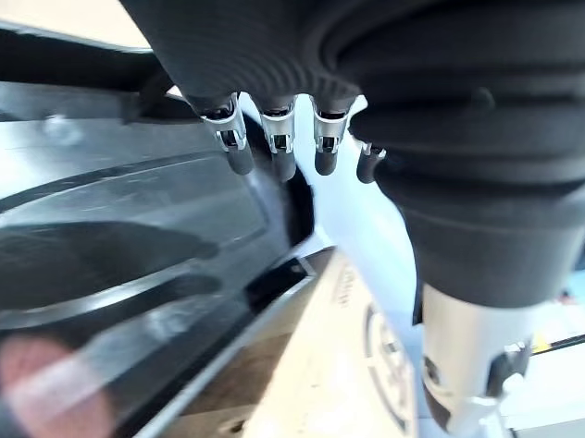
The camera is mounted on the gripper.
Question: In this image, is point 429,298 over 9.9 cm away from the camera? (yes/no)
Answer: no

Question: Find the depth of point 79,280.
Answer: 13.5 cm

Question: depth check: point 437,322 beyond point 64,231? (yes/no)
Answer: no

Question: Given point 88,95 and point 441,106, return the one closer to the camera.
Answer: point 441,106

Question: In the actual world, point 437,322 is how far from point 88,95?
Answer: 20.2 cm

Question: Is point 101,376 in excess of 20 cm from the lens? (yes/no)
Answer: no

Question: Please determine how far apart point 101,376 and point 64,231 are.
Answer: 6.9 cm

